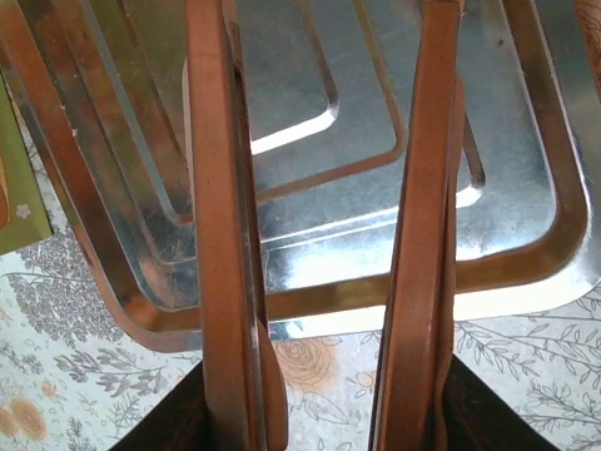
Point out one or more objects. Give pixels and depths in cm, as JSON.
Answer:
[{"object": "shiny tray", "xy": [529, 214], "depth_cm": 17.0}]

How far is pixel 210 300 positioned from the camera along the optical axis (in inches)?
3.26

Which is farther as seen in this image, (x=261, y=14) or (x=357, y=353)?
(x=357, y=353)

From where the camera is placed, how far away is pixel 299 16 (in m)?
0.186

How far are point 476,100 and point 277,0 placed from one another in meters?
0.086

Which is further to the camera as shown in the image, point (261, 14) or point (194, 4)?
point (261, 14)

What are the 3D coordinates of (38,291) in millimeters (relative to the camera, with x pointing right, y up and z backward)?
(-176, -44, -333)

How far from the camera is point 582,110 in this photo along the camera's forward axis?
14.8 cm

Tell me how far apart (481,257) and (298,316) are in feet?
0.286

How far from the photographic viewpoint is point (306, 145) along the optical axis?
0.203 meters

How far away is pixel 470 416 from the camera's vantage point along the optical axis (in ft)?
0.237

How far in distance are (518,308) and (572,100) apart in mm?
75

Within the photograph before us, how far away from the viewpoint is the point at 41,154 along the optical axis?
0.274 meters

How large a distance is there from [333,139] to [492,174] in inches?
2.48

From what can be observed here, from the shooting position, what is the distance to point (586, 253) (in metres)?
0.158

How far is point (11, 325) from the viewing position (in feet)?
1.195

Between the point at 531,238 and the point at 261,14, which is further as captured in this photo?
the point at 261,14

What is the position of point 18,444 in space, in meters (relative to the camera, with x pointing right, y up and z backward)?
(-0.237, -0.183, -0.422)
